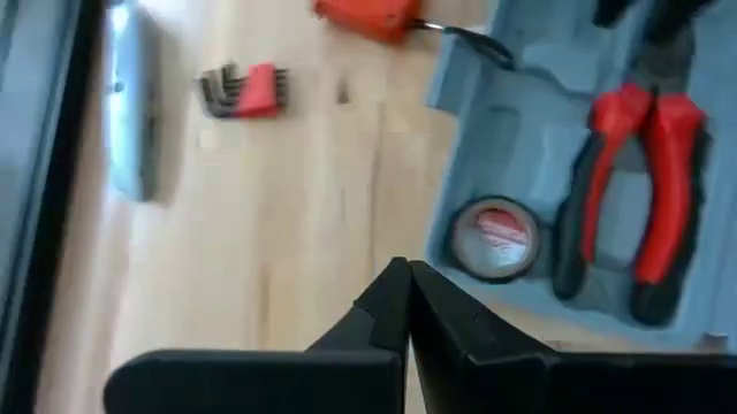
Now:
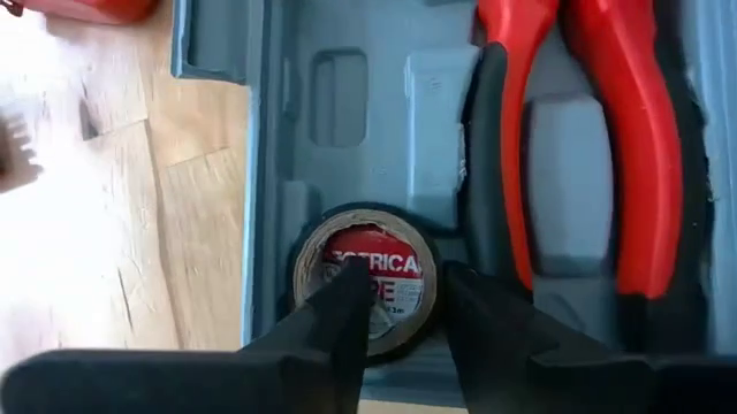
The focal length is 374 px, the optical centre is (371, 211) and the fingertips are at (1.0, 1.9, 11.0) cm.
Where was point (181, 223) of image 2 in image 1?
[389, 169]
